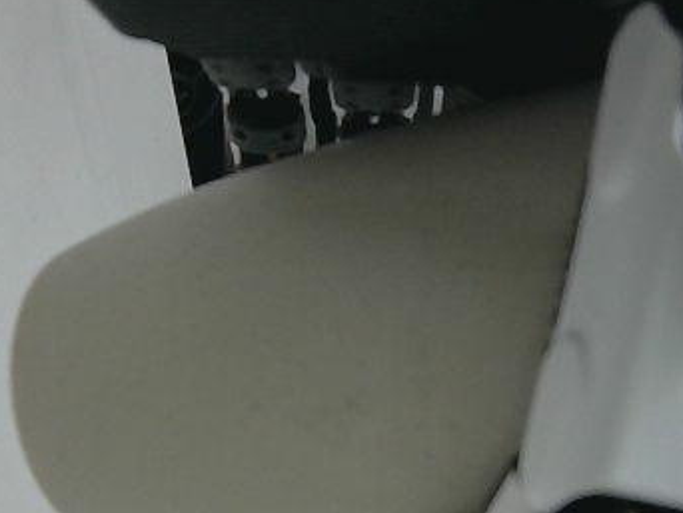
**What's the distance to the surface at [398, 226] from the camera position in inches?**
4.6

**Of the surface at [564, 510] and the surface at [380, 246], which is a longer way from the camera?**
surface at [380, 246]

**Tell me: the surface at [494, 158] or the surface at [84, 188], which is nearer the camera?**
surface at [494, 158]

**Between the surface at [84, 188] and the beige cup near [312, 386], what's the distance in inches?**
14.6

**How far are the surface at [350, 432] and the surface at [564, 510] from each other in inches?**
1.3

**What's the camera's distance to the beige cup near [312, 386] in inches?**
4.6

